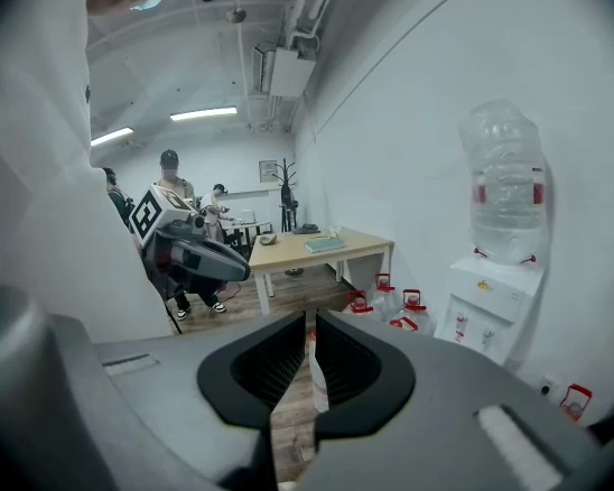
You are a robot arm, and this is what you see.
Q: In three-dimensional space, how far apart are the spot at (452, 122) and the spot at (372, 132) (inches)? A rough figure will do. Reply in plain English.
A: The vector from the spot at (452, 122) to the spot at (372, 132) has a length of 28 inches.
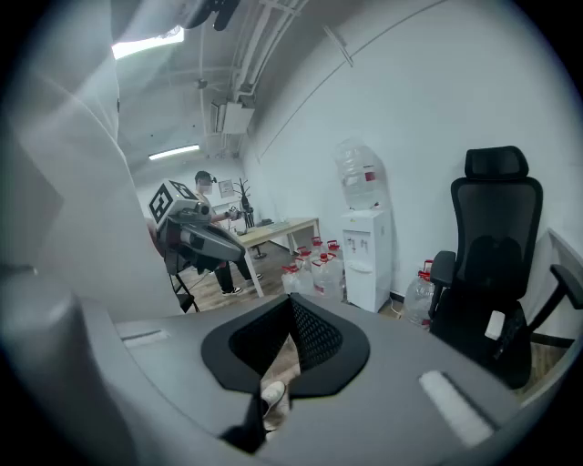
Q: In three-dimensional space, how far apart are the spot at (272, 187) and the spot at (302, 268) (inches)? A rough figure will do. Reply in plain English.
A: The vector from the spot at (272, 187) to the spot at (302, 268) has a length of 75 inches.
